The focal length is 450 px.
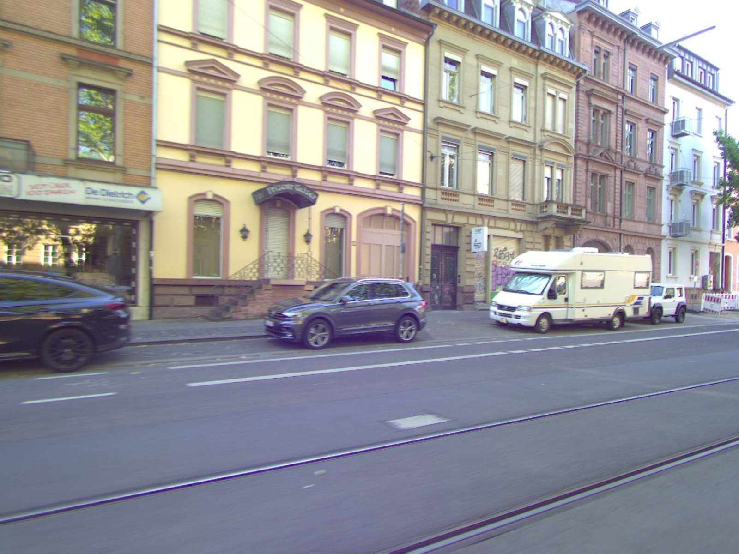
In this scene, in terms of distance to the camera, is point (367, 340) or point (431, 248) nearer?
point (367, 340)

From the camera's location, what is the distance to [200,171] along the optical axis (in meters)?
15.2

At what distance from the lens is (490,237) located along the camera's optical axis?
23.1 meters

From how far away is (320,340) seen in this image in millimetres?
10887

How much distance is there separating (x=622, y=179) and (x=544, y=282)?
18341mm

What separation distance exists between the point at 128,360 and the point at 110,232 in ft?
32.8

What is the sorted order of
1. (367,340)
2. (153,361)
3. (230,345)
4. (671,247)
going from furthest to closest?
(671,247), (367,340), (230,345), (153,361)

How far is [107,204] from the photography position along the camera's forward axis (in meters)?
12.3

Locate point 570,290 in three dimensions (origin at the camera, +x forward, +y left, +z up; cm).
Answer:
(1591, -698, -46)

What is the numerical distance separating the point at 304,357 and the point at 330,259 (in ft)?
31.5

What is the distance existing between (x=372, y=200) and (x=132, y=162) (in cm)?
898

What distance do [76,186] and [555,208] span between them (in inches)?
834

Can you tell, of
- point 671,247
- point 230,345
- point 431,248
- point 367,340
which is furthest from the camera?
point 671,247

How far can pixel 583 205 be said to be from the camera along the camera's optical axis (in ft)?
87.0

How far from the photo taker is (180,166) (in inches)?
585

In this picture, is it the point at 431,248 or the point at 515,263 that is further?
the point at 431,248

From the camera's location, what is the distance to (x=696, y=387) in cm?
664

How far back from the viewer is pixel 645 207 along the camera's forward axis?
31233 millimetres

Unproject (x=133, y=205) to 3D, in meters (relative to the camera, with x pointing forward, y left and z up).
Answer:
(12.56, 6.58, 1.92)

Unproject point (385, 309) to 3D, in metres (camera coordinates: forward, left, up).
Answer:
(11.92, -0.41, -0.81)

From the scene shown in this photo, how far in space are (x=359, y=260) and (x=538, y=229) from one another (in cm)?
1108

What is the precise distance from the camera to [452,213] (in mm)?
21177
